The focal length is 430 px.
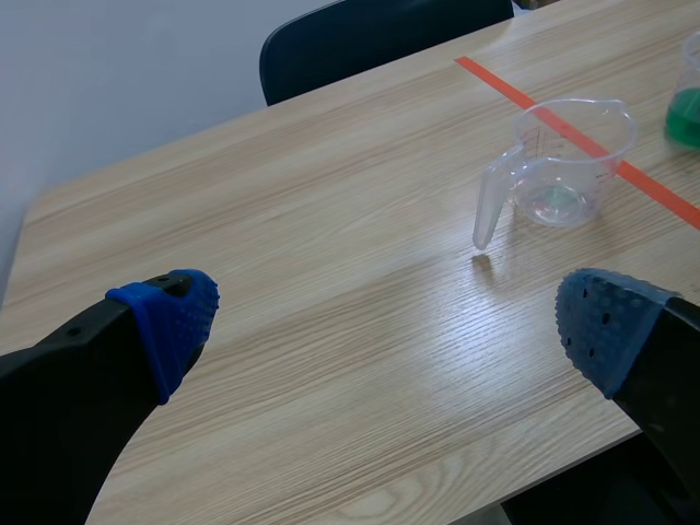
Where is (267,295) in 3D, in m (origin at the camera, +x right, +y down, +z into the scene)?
(-0.081, 0.023, 0.407)

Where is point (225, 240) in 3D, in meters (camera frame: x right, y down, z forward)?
(-0.139, -0.034, 0.469)

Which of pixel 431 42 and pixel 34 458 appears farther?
pixel 431 42

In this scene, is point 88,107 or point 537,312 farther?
point 88,107

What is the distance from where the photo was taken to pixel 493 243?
1.305 ft

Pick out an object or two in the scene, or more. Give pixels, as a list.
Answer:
- clear measuring cup (560, 163)

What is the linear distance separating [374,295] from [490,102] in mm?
329

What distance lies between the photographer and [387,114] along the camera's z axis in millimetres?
572

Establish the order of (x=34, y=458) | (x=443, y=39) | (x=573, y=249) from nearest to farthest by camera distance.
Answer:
(x=34, y=458) → (x=573, y=249) → (x=443, y=39)

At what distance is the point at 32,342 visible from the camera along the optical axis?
0.423 metres

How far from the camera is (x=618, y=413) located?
0.930ft

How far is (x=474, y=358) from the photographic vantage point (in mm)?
329

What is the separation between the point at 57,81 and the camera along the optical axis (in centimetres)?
61.4

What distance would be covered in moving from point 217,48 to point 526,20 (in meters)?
0.556

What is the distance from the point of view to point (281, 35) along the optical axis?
25.37 inches

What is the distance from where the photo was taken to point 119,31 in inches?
27.84

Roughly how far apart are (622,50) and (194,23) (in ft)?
2.315

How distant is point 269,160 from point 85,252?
0.245m
